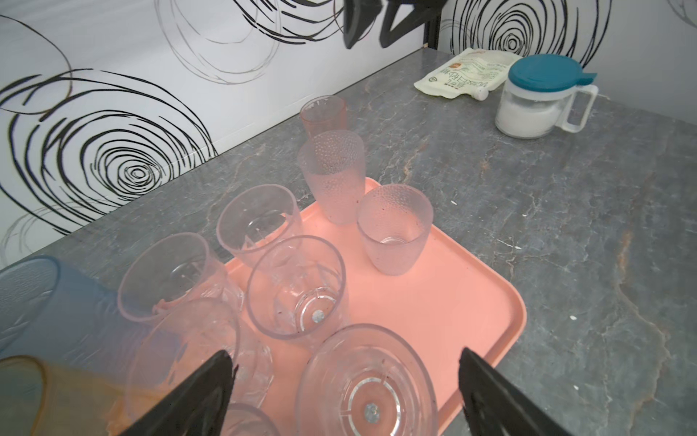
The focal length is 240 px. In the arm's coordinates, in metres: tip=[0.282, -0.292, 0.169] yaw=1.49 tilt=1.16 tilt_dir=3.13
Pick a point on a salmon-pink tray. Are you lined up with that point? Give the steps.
Salmon-pink tray: at (451, 306)
Spot straight below the gripper: (371, 405)
Error right in the picture ≈ 0.089 m
Error up in the picture ≈ 0.076 m
Picture right, in the arm's axes = (cos(yaw), sin(yaw)) = (cos(1.49), sin(1.49)) = (0.081, 0.997)
Picture up, in the arm's axes = (-sin(yaw), cos(yaw)) = (-0.997, 0.081)
Move = error right · picture right + error up · picture up = 0.089 · (0.081, 0.997) + 0.076 · (-0.997, 0.081) = (-0.069, 0.095) m
Goal = tip + move = (0.282, -0.292) + (-0.069, 0.095) = (0.213, -0.197) m
Distance to move = √((-0.069)² + 0.095²) = 0.117 m
Lined up (within 0.02 m)? 0.117 ≥ 0.02, so no
